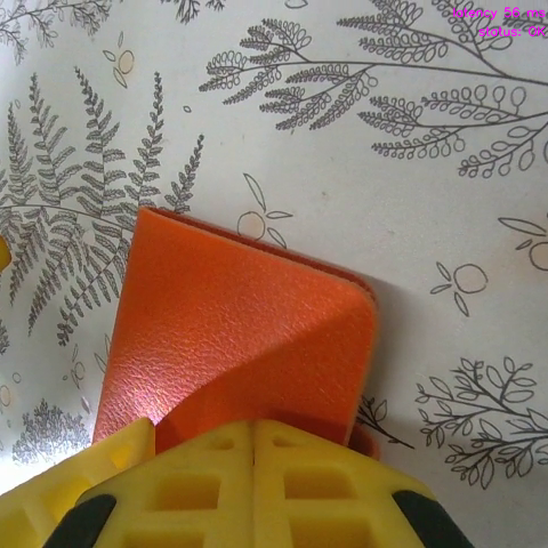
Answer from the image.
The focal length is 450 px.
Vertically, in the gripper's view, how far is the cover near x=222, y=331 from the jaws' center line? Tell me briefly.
Looks like 1.7 cm up.

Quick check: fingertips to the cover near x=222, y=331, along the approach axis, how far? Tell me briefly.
1.7 cm from the fingertips.

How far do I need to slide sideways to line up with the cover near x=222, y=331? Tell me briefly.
Something like 0.7 cm to the left.

